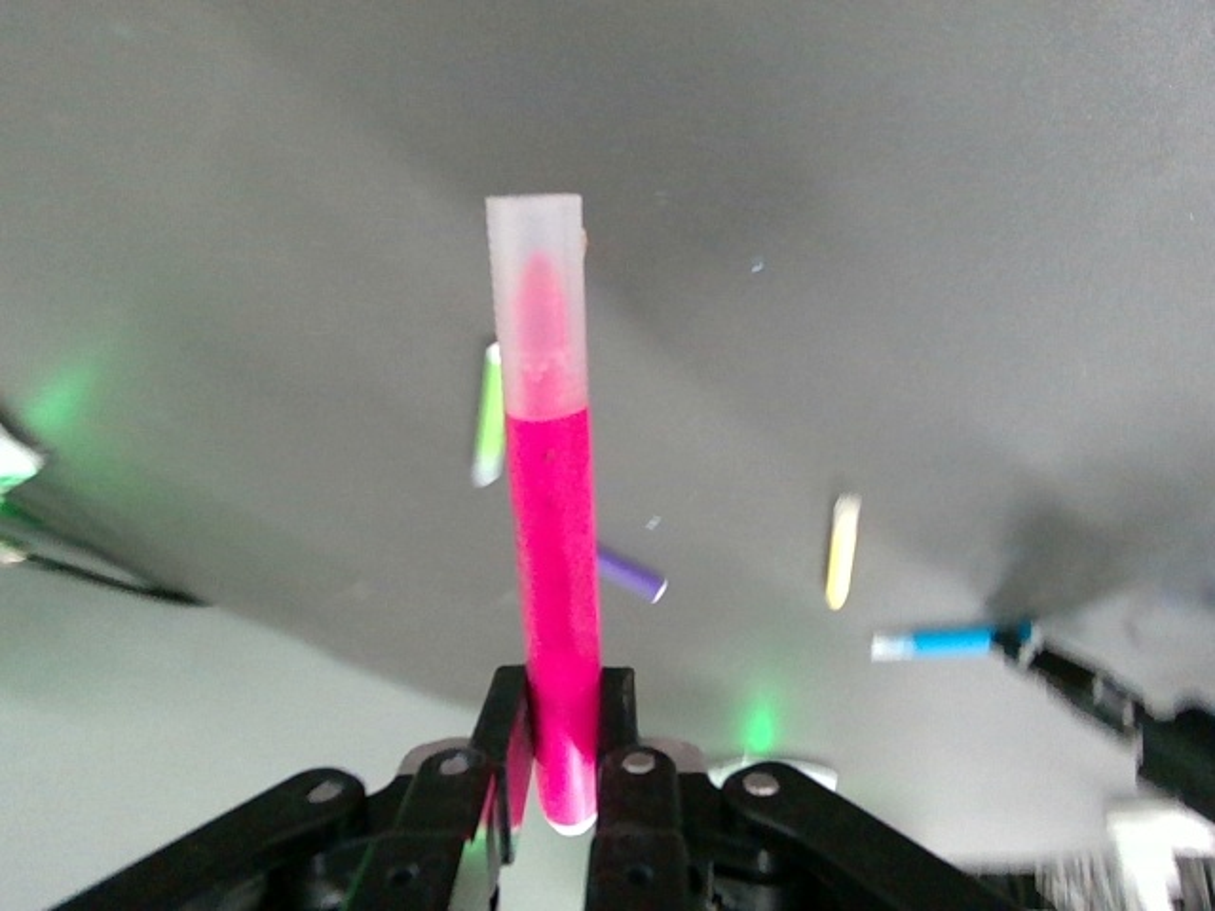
The longest measurement of the translucent cap seen at column 538, row 245 is around 0.036 m.
The distance from the camera to the translucent cap seen at column 538, row 245 is 0.117 m.
The breadth of the translucent cap seen at column 538, row 245 is about 0.015 m.
